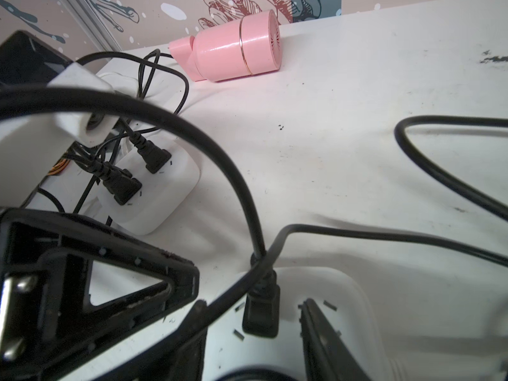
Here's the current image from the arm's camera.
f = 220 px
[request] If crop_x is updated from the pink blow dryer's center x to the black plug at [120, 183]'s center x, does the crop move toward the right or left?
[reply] left
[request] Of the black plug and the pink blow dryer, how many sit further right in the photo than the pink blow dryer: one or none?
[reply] none
